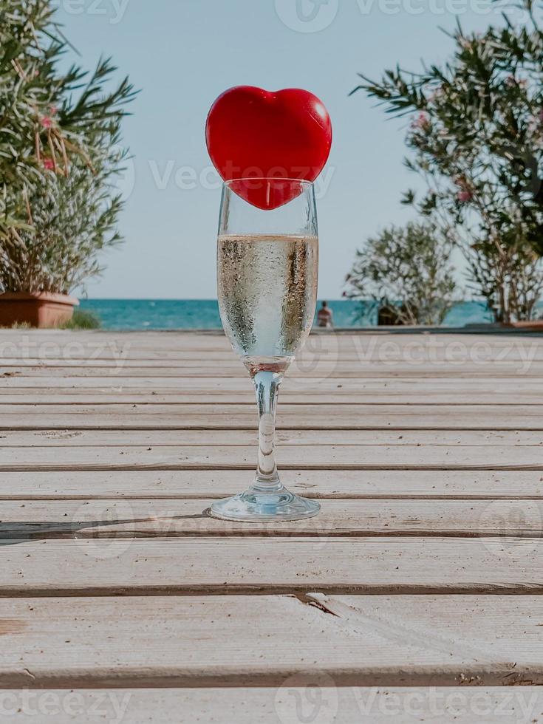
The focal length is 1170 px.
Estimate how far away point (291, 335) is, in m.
0.682
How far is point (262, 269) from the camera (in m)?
0.666
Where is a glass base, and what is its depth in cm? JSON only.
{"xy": [264, 507], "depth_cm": 67.5}
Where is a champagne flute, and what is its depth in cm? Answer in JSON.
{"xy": [267, 317], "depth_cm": 67.4}
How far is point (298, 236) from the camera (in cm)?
67.0
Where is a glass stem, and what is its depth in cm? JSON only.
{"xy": [267, 430], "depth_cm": 69.5}
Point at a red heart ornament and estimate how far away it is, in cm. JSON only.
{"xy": [267, 142], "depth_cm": 67.3}
